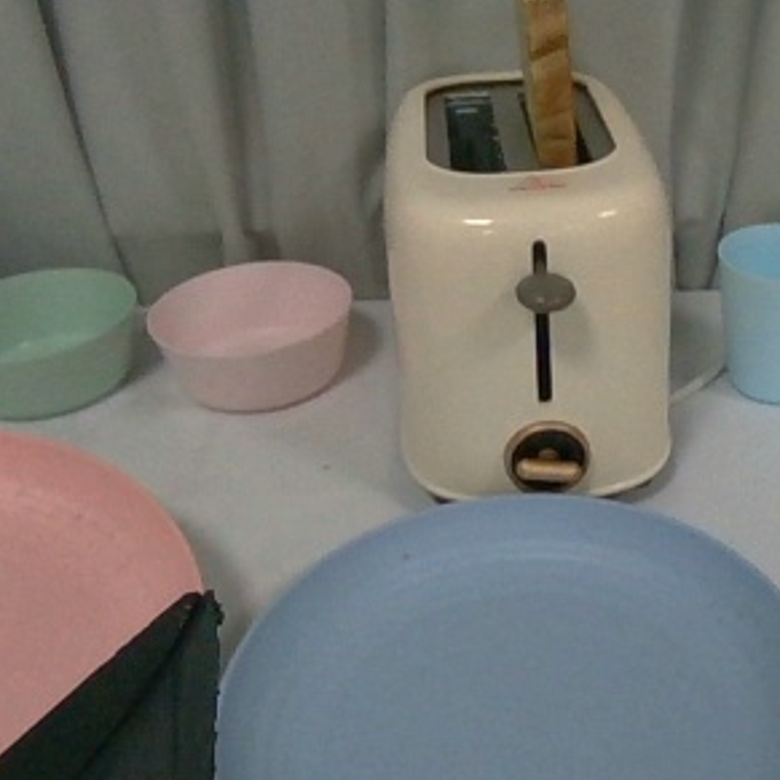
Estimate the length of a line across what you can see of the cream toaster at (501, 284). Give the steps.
Real span ≈ 12.7 cm
Edges: (388, 287), (670, 281)
Span in pixels = √((670 - 388)² + (287 - 281)²) = 282 px
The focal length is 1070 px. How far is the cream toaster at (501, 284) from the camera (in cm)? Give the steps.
Depth = focal length × real span / span in pixels = 1070 × 12.7 / 282 = 48.2 cm
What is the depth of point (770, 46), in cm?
61.3
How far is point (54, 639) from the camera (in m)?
0.452
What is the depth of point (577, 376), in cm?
48.3
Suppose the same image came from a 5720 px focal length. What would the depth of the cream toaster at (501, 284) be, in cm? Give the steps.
Depth = focal length × real span / span in pixels = 5720 × 12.7 / 282 = 257.6 cm
